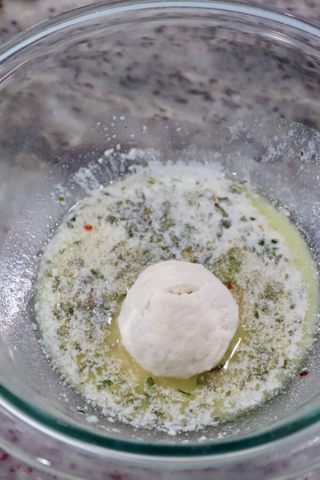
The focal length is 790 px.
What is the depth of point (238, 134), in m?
0.329
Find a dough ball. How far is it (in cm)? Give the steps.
Pixel: (178, 320)
Edges: (134, 359), (219, 280)
Span in the image = √((219 − 134)² + (359 − 280)²) = 116 px
Real span ≈ 4.0 cm
Distance from the camera = focal length × real span / span in the image = 790 × 4.0 / 116 = 27.2 cm
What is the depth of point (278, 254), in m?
0.308
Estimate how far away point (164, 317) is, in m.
0.272
